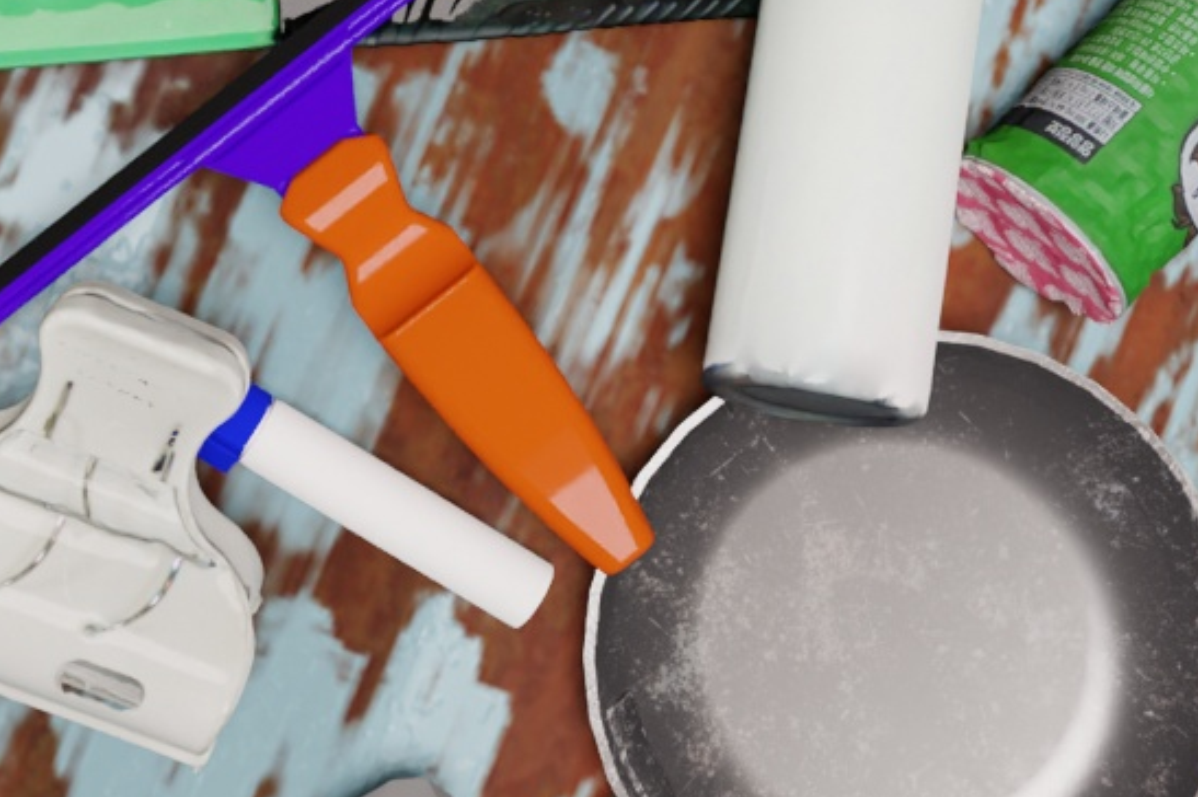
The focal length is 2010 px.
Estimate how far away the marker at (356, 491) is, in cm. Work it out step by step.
Edge pixels: (223, 421), (539, 609)
Real span across the view ≈ 11.5 cm
Span in the image = sqrt((539 - 223)^2 + (609 - 421)^2) = 368 px
Depth = focal length * real span / span in the image = 2010 * 11.5 / 368 = 62.8 cm
